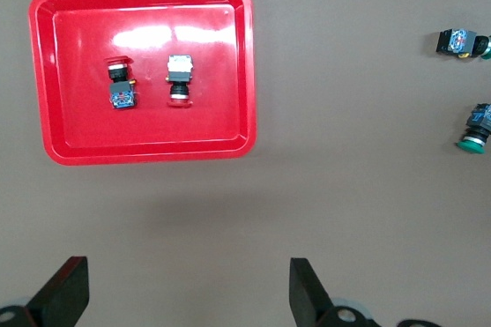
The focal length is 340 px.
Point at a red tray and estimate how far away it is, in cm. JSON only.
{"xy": [84, 26], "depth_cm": 52.8}
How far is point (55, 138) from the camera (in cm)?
53.2
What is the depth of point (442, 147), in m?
0.573
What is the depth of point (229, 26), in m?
0.533
